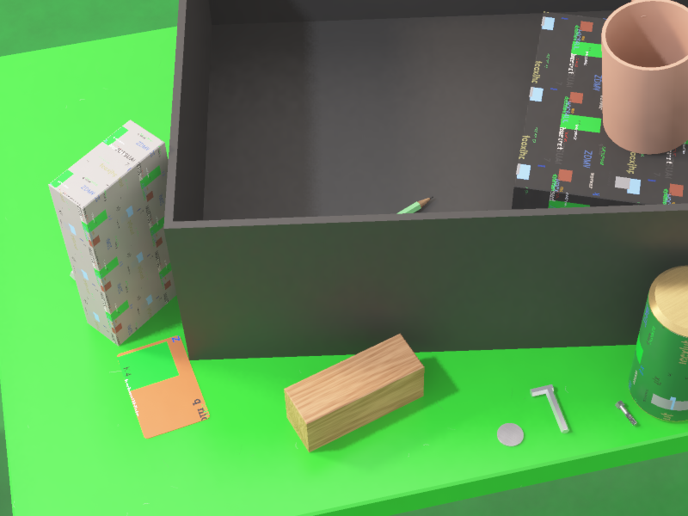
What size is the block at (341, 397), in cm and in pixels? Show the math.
True size ≈ 11.1 cm
Edges: (291, 423), (419, 360)
Size in the image = √((419 - 291)² + (423 - 360)²) = 143 px
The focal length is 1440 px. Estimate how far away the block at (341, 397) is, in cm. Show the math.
Depth = focal length · true size / size in the image = 1440 · 11.1 / 143 = 111.8 cm
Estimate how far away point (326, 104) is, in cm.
134.5
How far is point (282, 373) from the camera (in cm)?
116.5
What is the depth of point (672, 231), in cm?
105.9
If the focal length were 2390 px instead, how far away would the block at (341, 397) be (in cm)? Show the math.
Depth = focal length · true size / size in the image = 2390 · 11.1 / 143 = 185.5 cm
